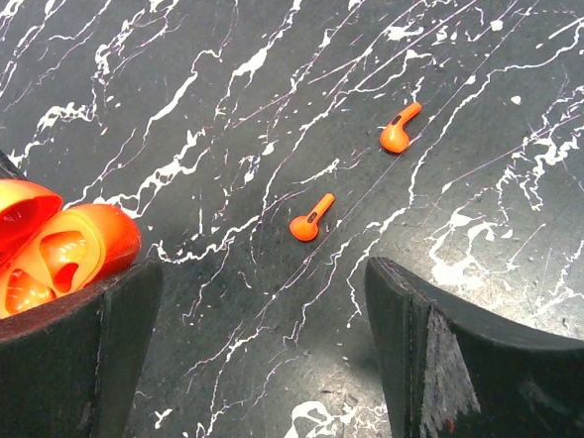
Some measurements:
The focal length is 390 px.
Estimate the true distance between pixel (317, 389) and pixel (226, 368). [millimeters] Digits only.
58
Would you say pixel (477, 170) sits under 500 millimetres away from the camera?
Yes
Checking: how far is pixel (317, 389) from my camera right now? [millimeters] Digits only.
217
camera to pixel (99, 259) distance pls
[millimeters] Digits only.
104
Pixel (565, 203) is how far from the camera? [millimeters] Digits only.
198
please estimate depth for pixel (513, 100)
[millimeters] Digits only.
216
